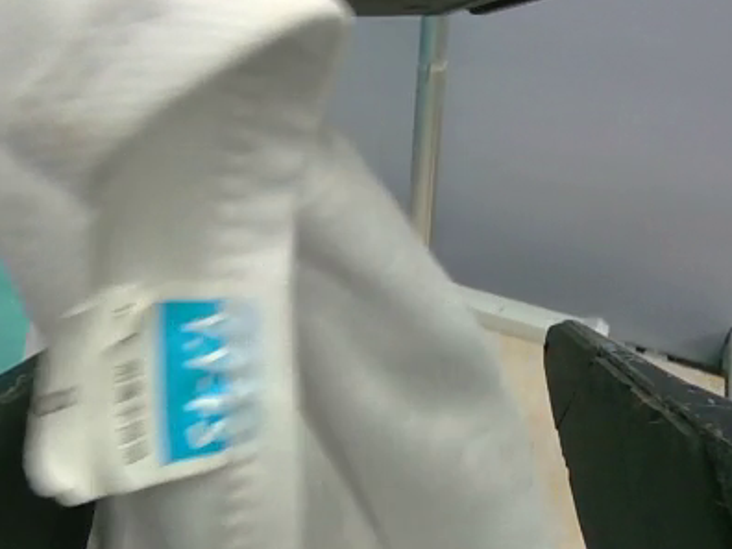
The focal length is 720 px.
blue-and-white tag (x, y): (174, 383)
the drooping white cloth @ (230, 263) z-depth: 8.4 centimetres
